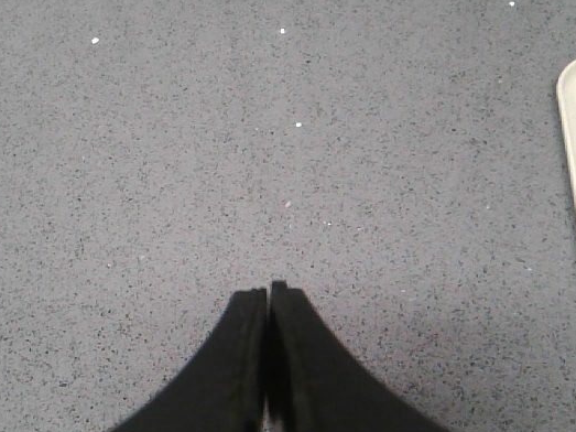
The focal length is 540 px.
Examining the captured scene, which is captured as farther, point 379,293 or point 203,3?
point 203,3

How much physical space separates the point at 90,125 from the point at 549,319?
15.52 inches

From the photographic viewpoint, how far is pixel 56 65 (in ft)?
1.71

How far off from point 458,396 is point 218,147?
258 mm

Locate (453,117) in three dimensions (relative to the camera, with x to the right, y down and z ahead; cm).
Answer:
(12.9, -7.8, 42.9)

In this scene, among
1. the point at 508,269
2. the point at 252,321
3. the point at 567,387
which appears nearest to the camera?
the point at 252,321

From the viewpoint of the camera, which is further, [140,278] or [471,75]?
[471,75]

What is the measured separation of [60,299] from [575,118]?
40.9cm

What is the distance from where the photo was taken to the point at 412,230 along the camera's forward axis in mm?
393

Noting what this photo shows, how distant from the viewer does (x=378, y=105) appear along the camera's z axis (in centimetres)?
44.5

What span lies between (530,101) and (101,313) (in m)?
0.36

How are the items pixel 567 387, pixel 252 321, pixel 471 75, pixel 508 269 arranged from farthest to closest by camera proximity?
pixel 471 75, pixel 508 269, pixel 567 387, pixel 252 321

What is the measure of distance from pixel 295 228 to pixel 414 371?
129 mm

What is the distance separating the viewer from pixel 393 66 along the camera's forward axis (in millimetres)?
460

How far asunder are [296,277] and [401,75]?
0.20 m

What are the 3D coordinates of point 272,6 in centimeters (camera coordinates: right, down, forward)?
(-1.5, -20.0, 51.2)

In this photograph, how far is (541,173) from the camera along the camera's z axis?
0.40m

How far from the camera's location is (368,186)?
1.356 ft

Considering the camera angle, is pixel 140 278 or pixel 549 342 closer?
pixel 549 342

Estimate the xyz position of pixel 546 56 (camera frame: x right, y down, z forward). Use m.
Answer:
(0.207, -0.127, 0.440)

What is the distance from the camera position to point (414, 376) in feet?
1.15

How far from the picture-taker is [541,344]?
34.8cm

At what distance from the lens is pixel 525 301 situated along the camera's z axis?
360 mm
